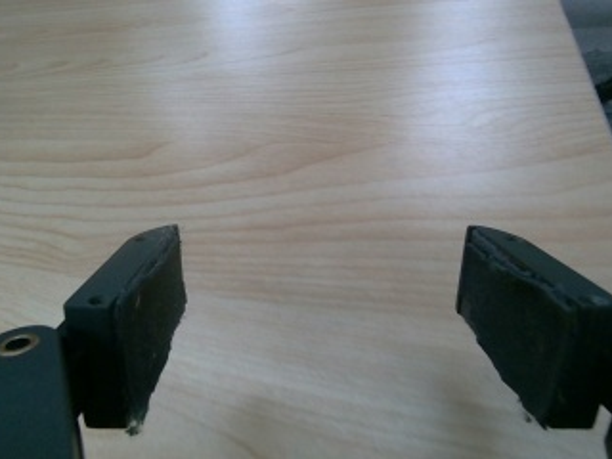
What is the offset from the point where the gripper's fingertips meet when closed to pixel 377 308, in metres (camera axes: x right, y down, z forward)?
(0.019, 0.019, 0.022)

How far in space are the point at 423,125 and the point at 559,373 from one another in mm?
143

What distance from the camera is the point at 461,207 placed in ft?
0.515

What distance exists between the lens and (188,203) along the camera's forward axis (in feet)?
0.590

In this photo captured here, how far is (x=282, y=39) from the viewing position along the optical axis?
275 mm

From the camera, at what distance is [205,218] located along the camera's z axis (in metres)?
0.172

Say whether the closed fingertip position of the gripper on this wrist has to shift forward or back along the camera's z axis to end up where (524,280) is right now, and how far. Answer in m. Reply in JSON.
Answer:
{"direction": "back", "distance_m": 0.037}

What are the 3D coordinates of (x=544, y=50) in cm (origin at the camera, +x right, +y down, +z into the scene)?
(12.3, -9.3, 22.0)

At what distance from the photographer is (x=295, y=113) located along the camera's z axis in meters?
0.214

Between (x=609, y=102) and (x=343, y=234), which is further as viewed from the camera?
(x=609, y=102)

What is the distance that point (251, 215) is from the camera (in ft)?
0.557

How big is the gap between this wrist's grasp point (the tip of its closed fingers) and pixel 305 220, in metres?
0.052

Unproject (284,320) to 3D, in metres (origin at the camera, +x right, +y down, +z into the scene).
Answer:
(-0.007, 0.030, 0.136)

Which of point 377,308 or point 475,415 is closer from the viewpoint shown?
point 475,415

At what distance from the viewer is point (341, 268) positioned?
0.146 meters

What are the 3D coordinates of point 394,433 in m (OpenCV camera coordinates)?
(0.023, 0.053, 0.110)

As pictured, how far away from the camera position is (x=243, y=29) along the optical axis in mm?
295

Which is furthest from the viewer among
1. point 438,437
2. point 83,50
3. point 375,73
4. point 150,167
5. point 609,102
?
point 609,102

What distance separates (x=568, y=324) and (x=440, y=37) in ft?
0.730

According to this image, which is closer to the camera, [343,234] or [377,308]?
[377,308]

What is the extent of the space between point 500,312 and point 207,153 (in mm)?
156

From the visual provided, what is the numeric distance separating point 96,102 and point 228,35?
0.338 ft

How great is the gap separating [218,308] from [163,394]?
0.105 ft

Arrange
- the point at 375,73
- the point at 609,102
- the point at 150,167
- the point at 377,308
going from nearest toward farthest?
the point at 377,308, the point at 150,167, the point at 375,73, the point at 609,102

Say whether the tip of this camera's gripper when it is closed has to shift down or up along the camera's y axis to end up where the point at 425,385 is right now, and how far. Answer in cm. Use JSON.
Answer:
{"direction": "down", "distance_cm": 3.7}

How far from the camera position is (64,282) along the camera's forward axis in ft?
0.524

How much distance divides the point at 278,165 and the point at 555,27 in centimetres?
17.7
